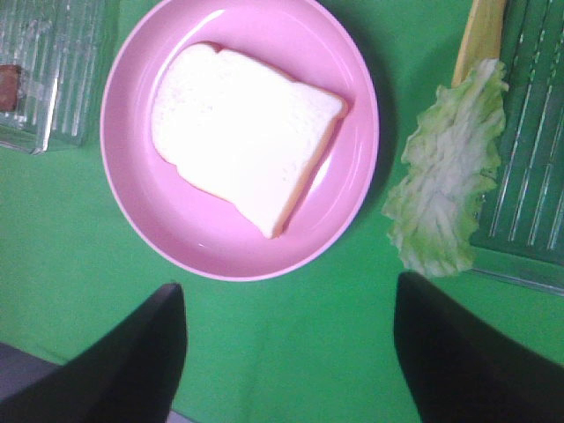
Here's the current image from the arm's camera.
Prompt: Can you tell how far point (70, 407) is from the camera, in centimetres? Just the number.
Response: 6.5

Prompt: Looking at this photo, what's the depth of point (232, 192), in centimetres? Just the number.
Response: 31.2

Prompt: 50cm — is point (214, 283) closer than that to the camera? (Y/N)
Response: Y.

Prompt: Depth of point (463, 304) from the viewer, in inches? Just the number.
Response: 11.5

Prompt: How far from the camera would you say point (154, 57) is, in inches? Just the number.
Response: 13.4

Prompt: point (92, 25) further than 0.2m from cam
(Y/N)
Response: Y.

